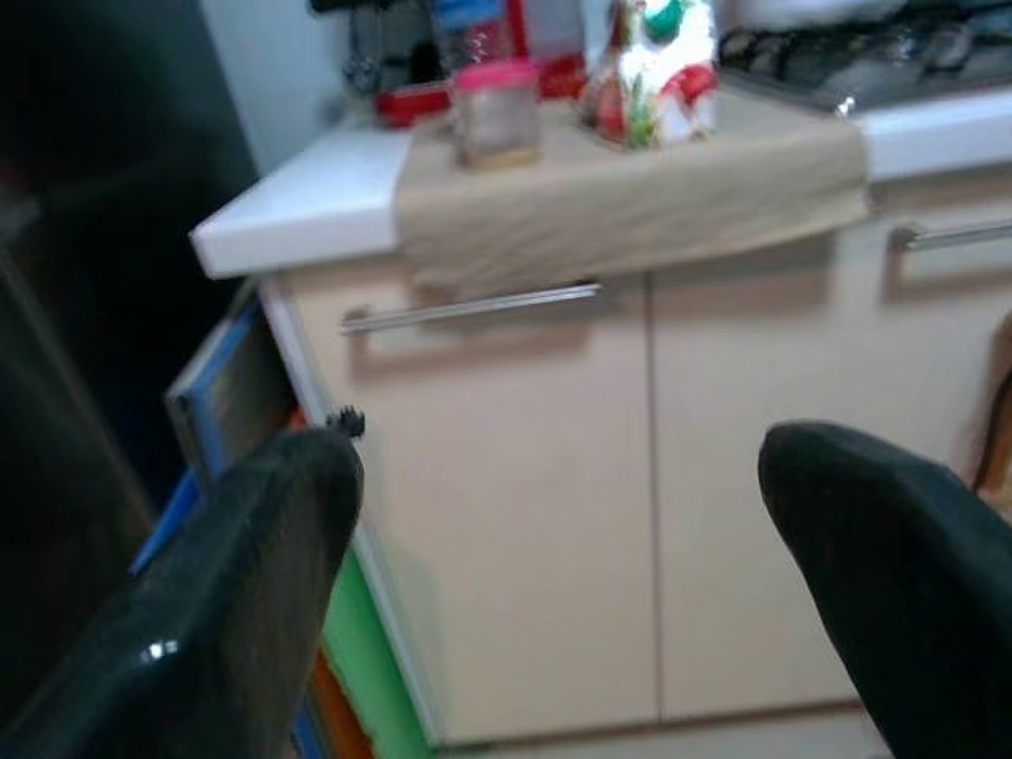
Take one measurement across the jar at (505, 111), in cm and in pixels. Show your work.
True span ~ 6.2 cm
Endpoints: (454, 113), (538, 110)
Apparent span = sqrt((538 - 454)**2 + (113 - 110)**2) = 84 px
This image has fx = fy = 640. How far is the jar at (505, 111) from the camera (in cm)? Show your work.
Depth = focal length * true span / apparent span = 640 * 6.2 / 84 = 47.2 cm
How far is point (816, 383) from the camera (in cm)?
56.0
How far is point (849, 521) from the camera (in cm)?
8.0
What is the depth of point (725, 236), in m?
0.463
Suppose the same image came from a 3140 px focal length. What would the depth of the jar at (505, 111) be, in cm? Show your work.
Depth = focal length * true span / apparent span = 3140 * 6.2 / 84 = 231.8 cm
